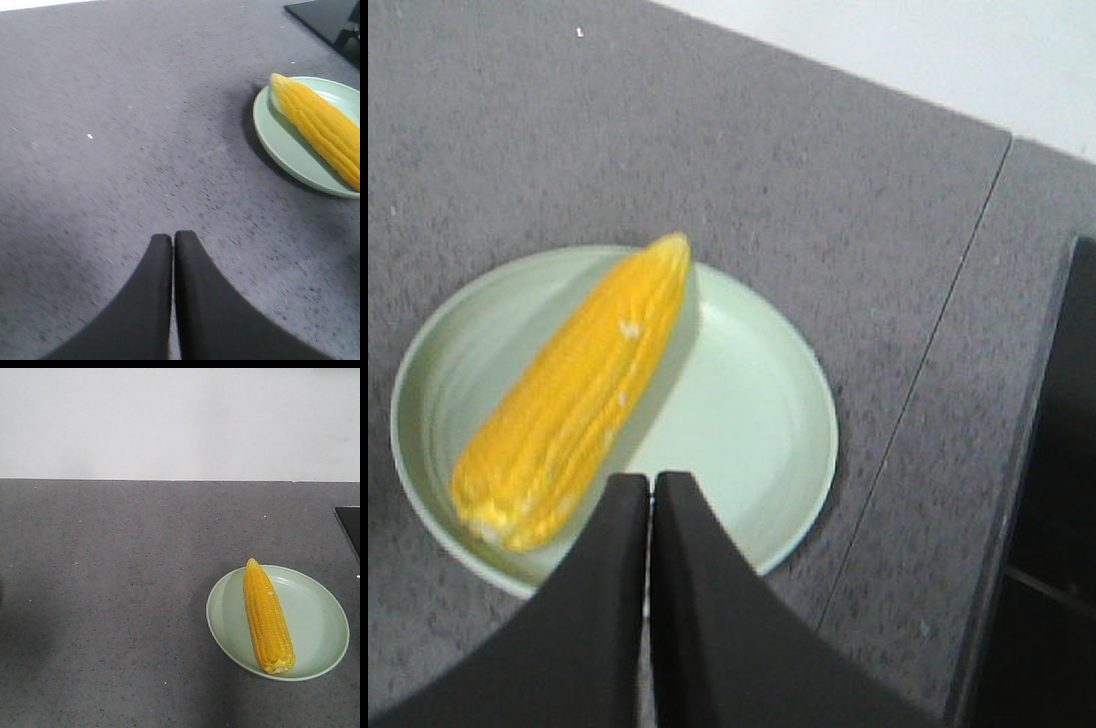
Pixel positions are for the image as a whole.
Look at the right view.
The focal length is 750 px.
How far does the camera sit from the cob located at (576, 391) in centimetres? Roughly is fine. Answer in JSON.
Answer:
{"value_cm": 31}
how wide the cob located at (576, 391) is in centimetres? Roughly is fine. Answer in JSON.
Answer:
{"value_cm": 5}
